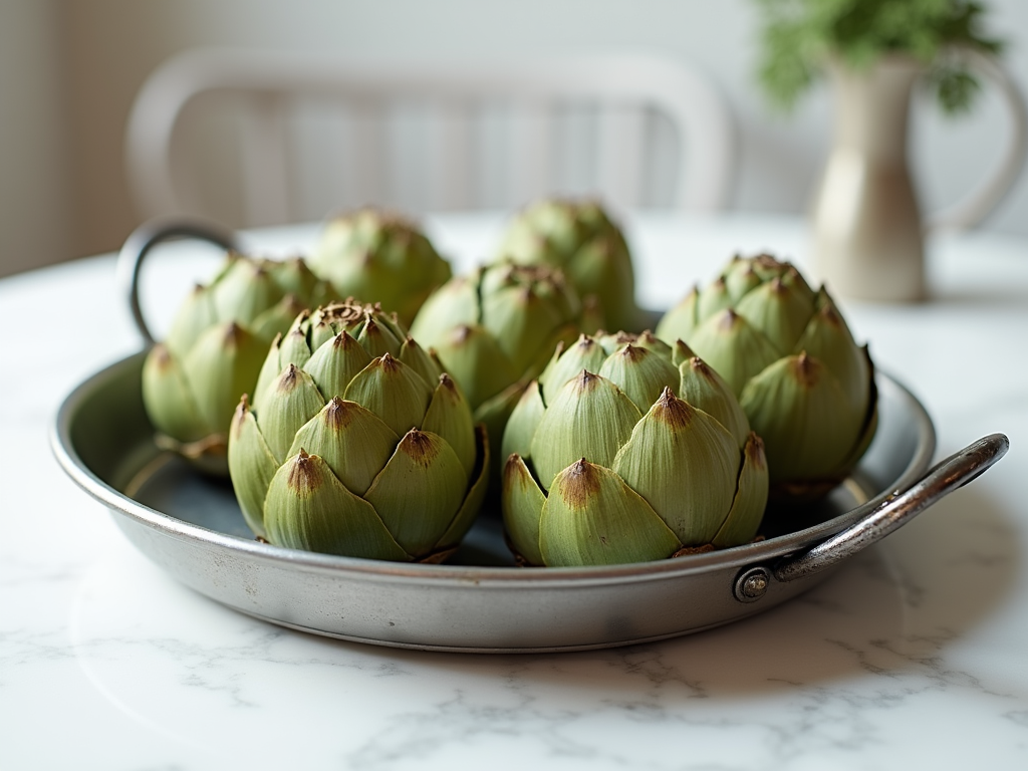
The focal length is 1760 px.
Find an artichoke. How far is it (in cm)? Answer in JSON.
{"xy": [629, 457], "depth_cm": 57.9}
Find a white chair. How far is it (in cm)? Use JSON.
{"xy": [452, 144], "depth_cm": 172.5}
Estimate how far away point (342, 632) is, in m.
0.58
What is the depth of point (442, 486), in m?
0.59
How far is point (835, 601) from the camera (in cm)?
63.0
